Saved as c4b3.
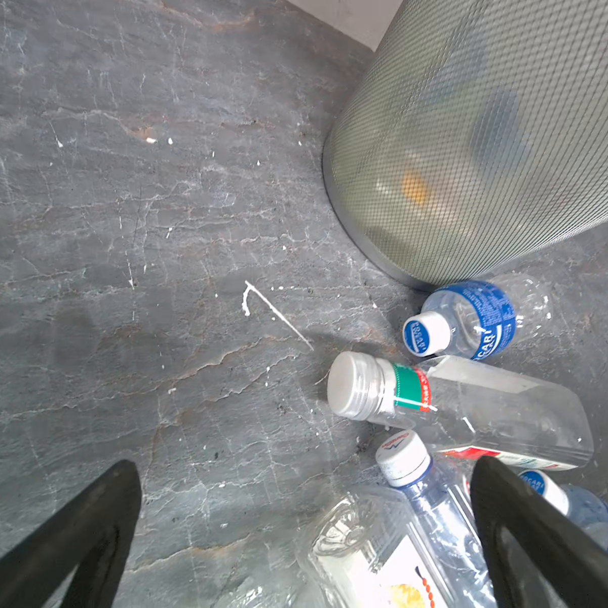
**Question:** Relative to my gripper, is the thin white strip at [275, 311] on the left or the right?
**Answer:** Left.

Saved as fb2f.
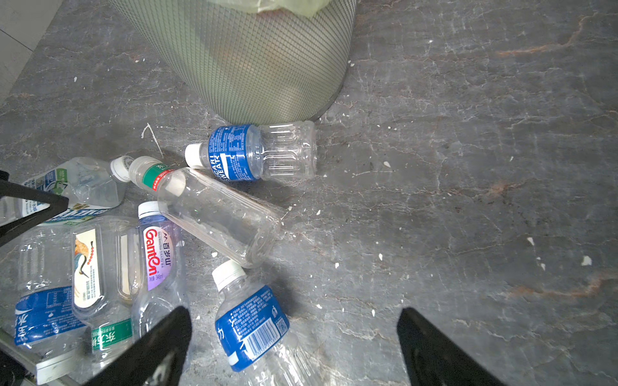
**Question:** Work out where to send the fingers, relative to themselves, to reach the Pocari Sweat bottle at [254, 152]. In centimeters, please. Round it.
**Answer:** Left 4 centimeters / up 2 centimeters / forward 17 centimeters.

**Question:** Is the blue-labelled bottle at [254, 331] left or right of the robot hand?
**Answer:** Left.

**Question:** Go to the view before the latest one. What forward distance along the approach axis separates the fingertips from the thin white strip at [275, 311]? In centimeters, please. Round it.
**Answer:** 16 centimeters.

